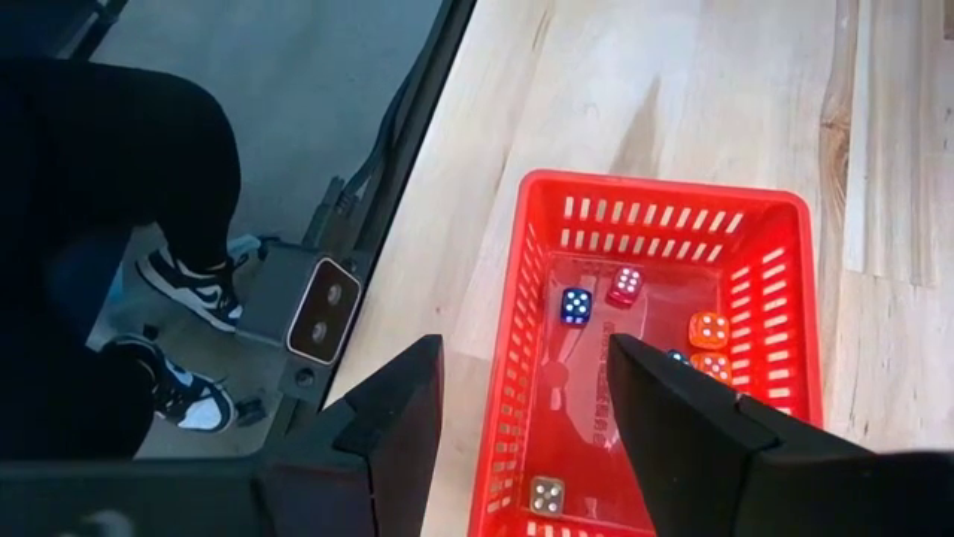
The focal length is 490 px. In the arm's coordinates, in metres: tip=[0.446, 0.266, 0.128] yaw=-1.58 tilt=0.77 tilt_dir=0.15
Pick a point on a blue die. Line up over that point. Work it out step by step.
Blue die: at (577, 297)
Spot straight below the gripper: (549, 412)
Gap right in the picture ≈ 0.016 m
Gap up in the picture ≈ 0.051 m
Picture right, in the arm's axes = (cos(yaw), sin(yaw)) = (cos(-1.58), sin(-1.58)) = (-0.009, -1.000)
Picture up, in the arm's axes = (-sin(yaw), cos(yaw)) = (1.000, -0.009)
Move = gap right · picture right + gap up · picture up = 0.016 · (-0.009, -1.000) + 0.051 · (1.000, -0.009) = (0.051, -0.016) m
Target = tip + move = (0.446, 0.266) + (0.051, -0.016) = (0.497, 0.250) m
Length of the move = √(0.051² + (-0.016)²) = 0.053 m
Lined up to begin with (within 0.02 m)? 0.053 ≥ 0.02, so no
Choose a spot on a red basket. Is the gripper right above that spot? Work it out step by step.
Red basket: at (713, 240)
Spot straight below the gripper: (549, 412)
Gap right in the picture ≈ 0.078 m
Gap up in the picture ≈ 0.073 m
Picture right, in the arm's axes = (cos(yaw), sin(yaw)) = (cos(-1.58), sin(-1.58)) = (-0.009, -1.000)
Picture up, in the arm's axes = (-sin(yaw), cos(yaw)) = (1.000, -0.009)
Move = gap right · picture right + gap up · picture up = 0.078 · (-0.009, -1.000) + 0.073 · (1.000, -0.009) = (0.072, -0.079) m
Target = tip + move = (0.446, 0.266) + (0.072, -0.079) = (0.518, 0.187) m
Length of the move = √(0.072² + (-0.079)²) = 0.107 m
Lined up (within 0.02 m)? 0.107 ≥ 0.02, so no
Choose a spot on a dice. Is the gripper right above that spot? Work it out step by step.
Dice: at (707, 322)
Spot straight below the gripper: (549, 412)
Gap right in the picture ≈ 0.073 m
Gap up in the picture ≈ 0.038 m
Picture right, in the arm's axes = (cos(yaw), sin(yaw)) = (cos(-1.58), sin(-1.58)) = (-0.009, -1.000)
Picture up, in the arm's axes = (-sin(yaw), cos(yaw)) = (1.000, -0.009)
Move = gap right · picture right + gap up · picture up = 0.073 · (-0.009, -1.000) + 0.038 · (1.000, -0.009) = (0.037, -0.073) m
Target = tip + move = (0.446, 0.266) + (0.037, -0.073) = (0.483, 0.193) m
Length of the move = √(0.037² + (-0.073)²) = 0.082 m
Lined up (within 0.02 m)? 0.082 ≥ 0.02, so no
